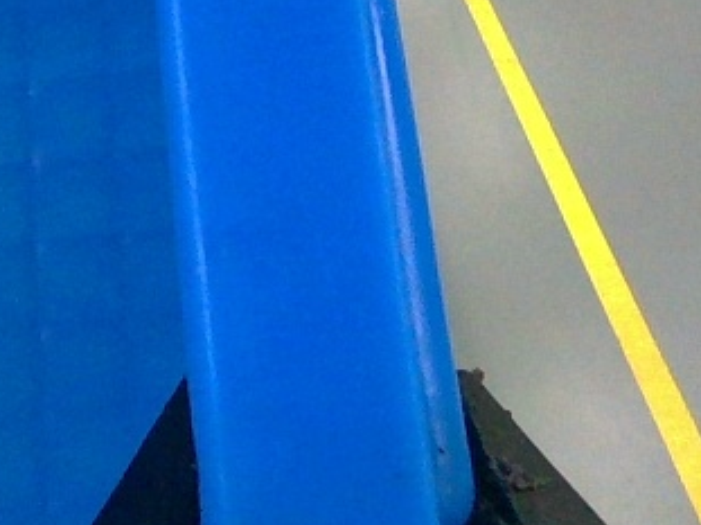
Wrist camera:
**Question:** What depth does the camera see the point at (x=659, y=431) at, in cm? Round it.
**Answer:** Roughly 136cm.

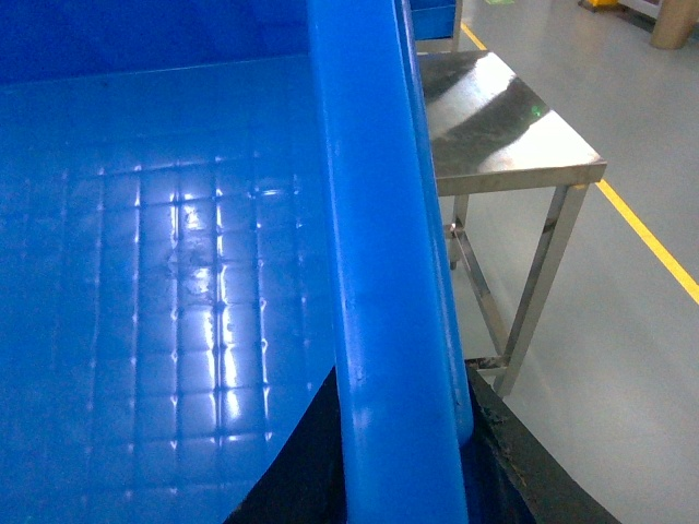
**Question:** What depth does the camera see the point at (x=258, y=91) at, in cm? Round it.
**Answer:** Roughly 26cm.

